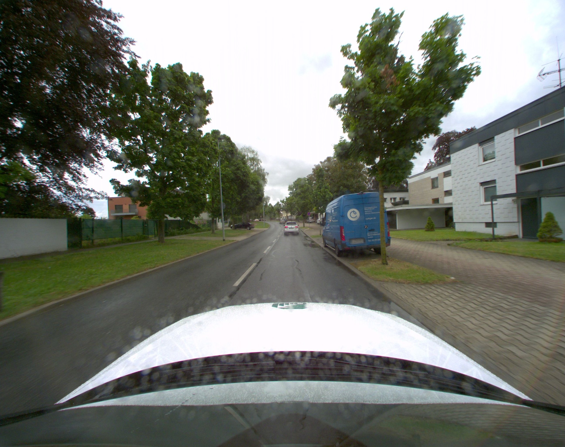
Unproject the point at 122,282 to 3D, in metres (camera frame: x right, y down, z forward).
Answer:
(-4.46, 1.62, 5.76)

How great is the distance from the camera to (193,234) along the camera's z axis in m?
26.6

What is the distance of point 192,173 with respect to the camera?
13891 mm

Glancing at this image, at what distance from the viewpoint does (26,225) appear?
35.6ft

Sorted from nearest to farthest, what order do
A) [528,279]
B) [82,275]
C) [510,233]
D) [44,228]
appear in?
[528,279] < [82,275] < [44,228] < [510,233]

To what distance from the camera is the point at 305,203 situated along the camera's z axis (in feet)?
157

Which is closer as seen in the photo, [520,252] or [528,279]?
[528,279]

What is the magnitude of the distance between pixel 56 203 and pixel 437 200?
35272mm

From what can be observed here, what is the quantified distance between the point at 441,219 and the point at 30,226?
33943 millimetres

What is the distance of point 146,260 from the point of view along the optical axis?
849cm

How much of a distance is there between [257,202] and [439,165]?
82.8ft

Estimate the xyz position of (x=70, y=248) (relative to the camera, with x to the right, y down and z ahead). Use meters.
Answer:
(-13.35, 1.63, 13.04)

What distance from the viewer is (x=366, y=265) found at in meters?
6.94

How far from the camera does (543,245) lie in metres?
7.91

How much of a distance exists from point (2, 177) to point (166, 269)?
5.00m

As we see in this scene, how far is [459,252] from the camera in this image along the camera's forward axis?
320 inches

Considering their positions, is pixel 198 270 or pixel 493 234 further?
pixel 493 234

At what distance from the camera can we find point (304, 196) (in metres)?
44.0

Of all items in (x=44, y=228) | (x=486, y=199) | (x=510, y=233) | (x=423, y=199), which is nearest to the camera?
(x=44, y=228)

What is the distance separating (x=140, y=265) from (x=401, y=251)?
10263 millimetres

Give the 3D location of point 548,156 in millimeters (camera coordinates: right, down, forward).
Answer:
(13581, -3344, 10936)

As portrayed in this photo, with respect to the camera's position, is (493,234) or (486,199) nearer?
(493,234)

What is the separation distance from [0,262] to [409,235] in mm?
22149
